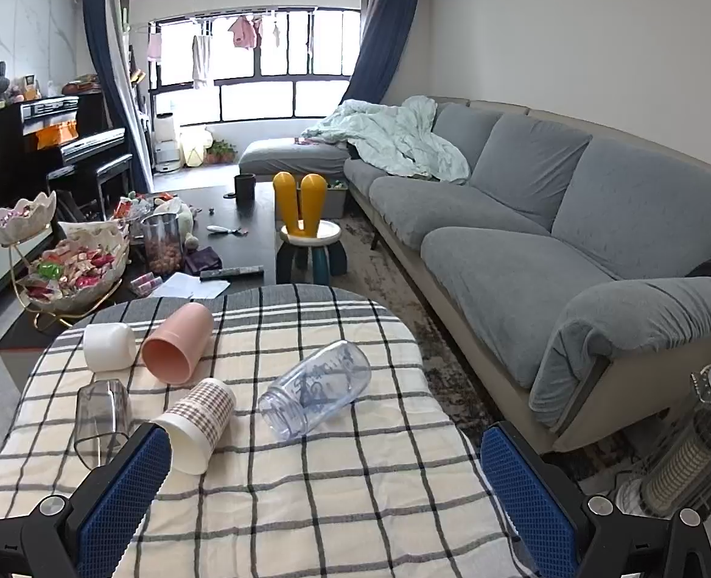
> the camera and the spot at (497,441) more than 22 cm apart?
no
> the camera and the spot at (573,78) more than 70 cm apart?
yes
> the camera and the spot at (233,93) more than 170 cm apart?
yes
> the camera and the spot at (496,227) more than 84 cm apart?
yes
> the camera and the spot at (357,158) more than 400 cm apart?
no
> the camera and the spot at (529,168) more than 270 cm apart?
no
